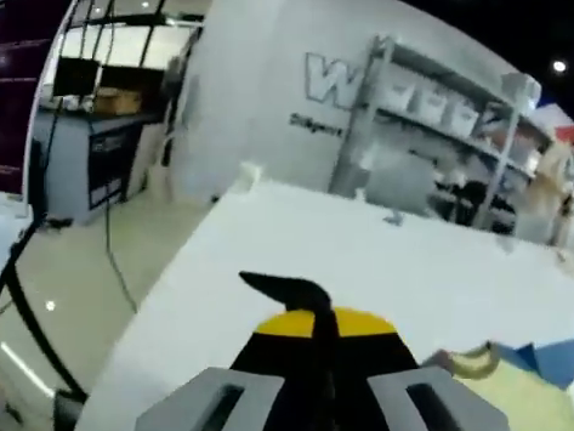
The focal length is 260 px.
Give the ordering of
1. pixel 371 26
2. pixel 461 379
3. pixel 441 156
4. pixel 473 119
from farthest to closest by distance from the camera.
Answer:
pixel 441 156, pixel 371 26, pixel 473 119, pixel 461 379

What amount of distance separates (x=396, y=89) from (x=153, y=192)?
7.891 ft

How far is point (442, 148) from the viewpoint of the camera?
246.7 cm

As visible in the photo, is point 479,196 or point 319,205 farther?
point 479,196

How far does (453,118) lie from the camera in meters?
1.811

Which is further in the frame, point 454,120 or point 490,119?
point 490,119

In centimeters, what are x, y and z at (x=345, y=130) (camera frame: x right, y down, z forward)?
(57.8, -85.7, 246.6)

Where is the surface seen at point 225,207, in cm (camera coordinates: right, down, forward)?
(-15.8, -2.0, 64.5)

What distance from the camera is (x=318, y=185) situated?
8.745ft

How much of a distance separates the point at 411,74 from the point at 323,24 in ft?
3.501

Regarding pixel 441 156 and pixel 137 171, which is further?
pixel 441 156

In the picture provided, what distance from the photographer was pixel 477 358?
0.928ft

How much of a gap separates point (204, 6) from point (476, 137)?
3.711 meters

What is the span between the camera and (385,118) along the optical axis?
7.803 ft

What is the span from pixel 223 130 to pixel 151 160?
0.764 metres

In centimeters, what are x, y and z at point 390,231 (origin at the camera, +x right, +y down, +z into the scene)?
(31.3, 5.2, 74.7)

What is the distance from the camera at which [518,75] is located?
1670 mm

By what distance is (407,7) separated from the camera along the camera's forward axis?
1.901 m

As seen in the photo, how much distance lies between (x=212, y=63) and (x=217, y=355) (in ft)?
7.889

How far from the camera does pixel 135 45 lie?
7.987 ft

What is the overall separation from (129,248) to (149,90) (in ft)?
4.534

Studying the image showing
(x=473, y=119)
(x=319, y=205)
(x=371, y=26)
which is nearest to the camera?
(x=319, y=205)

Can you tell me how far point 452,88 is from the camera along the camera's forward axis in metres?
2.159
